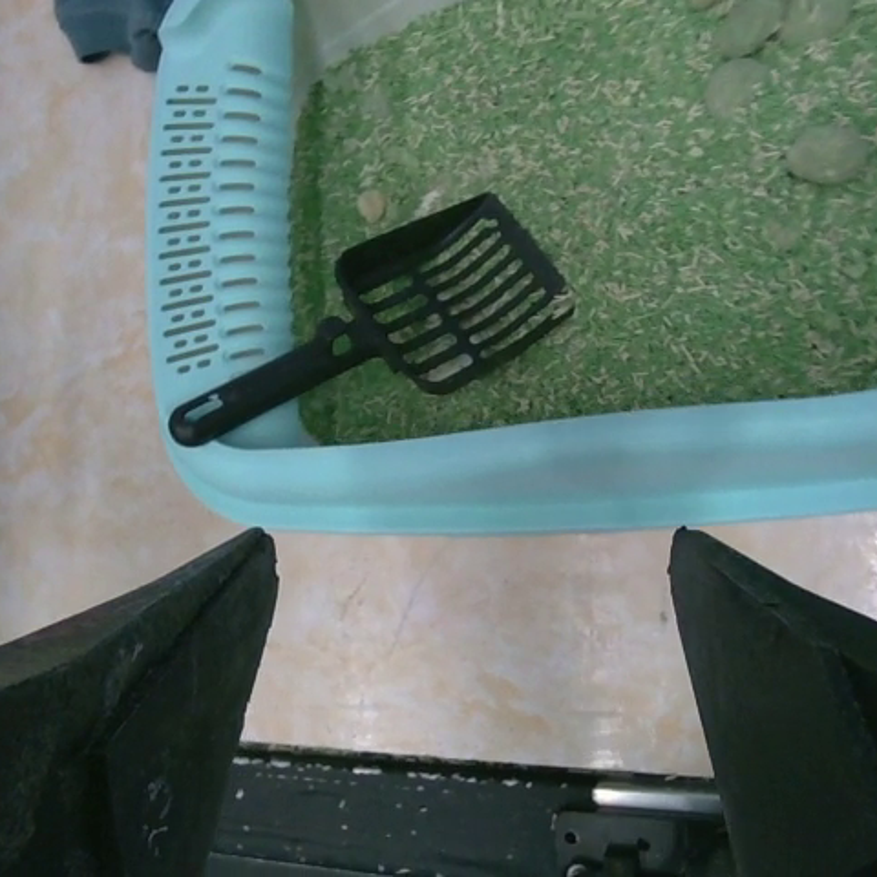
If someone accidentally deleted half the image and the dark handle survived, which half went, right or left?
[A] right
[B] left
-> A
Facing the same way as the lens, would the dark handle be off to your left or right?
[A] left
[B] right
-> A
